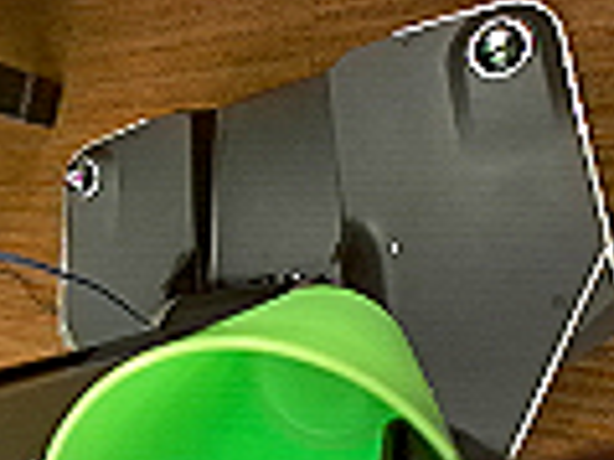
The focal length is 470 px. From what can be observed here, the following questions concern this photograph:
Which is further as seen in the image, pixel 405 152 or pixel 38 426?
pixel 405 152

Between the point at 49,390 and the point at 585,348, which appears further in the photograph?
the point at 585,348

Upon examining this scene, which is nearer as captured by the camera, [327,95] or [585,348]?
[585,348]

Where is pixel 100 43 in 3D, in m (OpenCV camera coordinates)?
(-0.358, -0.326, 0.854)

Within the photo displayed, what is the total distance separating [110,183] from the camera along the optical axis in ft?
2.15

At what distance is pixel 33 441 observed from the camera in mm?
213

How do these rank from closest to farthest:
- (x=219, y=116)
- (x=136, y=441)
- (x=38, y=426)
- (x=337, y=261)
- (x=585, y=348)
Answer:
1. (x=136, y=441)
2. (x=38, y=426)
3. (x=585, y=348)
4. (x=337, y=261)
5. (x=219, y=116)

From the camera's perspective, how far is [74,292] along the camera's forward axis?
668 millimetres

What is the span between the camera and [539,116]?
38.6 cm

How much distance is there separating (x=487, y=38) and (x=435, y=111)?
77 mm

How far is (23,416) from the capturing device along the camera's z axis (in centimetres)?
21.5

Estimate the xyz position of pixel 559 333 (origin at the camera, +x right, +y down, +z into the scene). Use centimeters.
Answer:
(20.5, 8.4, 36.0)

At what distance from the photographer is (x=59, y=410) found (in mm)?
227

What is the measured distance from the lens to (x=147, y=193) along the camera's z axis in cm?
61.9

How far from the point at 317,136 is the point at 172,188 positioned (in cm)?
19.4

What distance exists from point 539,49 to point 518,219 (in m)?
0.15

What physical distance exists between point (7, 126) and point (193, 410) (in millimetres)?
1049

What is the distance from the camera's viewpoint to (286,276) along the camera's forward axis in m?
0.53

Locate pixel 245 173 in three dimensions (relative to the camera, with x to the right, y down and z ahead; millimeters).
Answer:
(-76, -71, 595)

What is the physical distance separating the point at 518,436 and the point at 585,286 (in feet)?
0.44

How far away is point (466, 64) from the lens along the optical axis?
1.375ft

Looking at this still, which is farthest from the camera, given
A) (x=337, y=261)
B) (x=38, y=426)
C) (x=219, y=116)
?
(x=219, y=116)

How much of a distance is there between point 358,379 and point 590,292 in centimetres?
33.0
